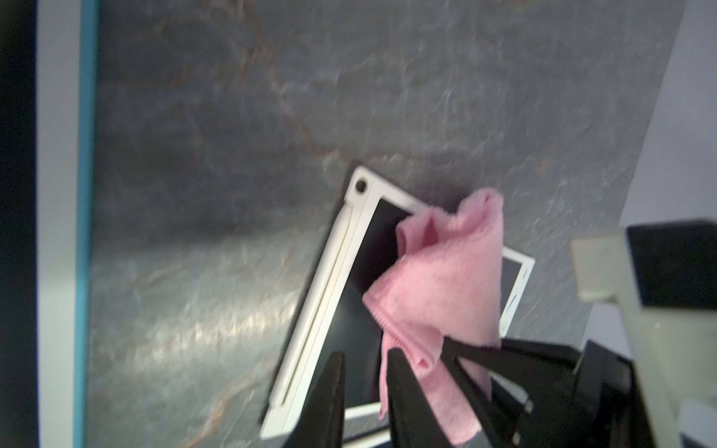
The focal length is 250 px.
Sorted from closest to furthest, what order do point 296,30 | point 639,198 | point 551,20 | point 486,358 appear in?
point 296,30
point 486,358
point 551,20
point 639,198

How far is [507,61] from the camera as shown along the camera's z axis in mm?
186

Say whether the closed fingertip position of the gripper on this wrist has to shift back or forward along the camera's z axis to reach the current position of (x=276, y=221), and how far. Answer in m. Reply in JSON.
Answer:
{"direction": "forward", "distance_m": 0.031}

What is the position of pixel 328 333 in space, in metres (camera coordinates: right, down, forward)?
(-0.019, 0.066, 0.157)

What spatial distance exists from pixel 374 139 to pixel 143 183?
0.355 ft

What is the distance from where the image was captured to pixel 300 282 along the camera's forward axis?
14.1 centimetres

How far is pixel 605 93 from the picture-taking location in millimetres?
276

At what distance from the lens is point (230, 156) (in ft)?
0.360

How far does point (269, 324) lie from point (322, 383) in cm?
7.5

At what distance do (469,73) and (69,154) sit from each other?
0.206m

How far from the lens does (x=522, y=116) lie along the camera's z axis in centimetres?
21.1

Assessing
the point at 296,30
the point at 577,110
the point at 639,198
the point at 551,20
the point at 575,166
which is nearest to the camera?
the point at 296,30

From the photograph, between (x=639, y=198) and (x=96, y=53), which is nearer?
(x=96, y=53)

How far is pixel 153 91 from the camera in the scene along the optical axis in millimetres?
92

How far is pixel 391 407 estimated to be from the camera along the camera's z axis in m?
0.084

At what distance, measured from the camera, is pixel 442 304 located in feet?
0.522

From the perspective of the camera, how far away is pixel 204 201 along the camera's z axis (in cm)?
10.9

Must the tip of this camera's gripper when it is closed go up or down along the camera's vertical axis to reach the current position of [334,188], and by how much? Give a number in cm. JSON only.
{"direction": "up", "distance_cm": 6.7}

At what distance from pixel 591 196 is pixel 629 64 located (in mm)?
145

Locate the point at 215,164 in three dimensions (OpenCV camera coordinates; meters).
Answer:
(-0.062, -0.022, 0.108)

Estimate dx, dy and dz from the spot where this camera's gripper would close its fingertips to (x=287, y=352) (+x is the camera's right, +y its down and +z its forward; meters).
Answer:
(-0.042, 0.022, 0.052)

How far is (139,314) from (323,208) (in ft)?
0.300

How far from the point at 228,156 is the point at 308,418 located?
9.7 cm

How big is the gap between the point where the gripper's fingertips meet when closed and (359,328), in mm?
77

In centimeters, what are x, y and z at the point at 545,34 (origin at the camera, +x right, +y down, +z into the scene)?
(15.0, -14.0, 20.1)

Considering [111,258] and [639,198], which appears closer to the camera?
[111,258]
